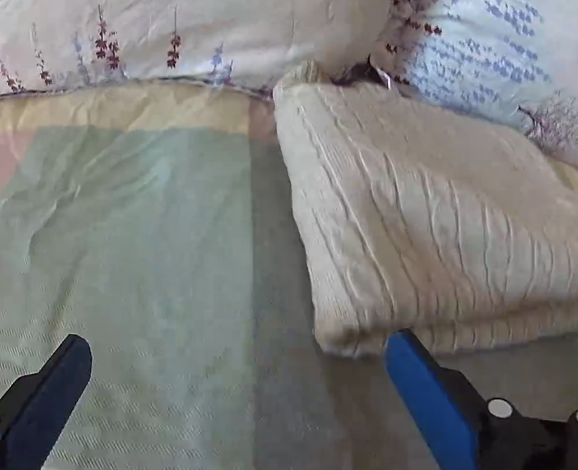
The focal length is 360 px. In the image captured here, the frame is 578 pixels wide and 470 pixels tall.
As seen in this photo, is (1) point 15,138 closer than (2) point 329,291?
No

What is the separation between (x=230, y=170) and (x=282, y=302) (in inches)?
3.80

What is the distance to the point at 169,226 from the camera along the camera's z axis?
0.184 metres

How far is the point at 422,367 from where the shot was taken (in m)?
0.092

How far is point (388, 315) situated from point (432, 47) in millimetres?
317

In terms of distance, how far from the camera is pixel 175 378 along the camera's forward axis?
133 millimetres

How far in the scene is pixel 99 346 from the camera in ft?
0.435

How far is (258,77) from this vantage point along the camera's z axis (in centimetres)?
27.9

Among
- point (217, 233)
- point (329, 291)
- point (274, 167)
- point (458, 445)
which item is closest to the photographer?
point (458, 445)

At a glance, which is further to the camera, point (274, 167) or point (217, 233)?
point (274, 167)

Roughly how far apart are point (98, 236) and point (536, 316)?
0.858 feet

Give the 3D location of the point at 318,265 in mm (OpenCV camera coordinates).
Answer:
(13, 13, 157)

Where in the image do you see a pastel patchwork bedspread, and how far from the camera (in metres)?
(102, 250), 0.164 metres

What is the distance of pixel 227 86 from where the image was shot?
0.284 metres

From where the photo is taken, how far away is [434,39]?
1.047ft

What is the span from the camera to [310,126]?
7.89 inches

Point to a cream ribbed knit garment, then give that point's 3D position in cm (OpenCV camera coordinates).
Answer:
(443, 215), at (7.9, -1.0, 17.0)

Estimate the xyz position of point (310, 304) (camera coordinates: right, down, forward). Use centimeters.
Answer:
(1.1, 3.3, 17.1)

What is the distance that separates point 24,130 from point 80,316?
17.4cm
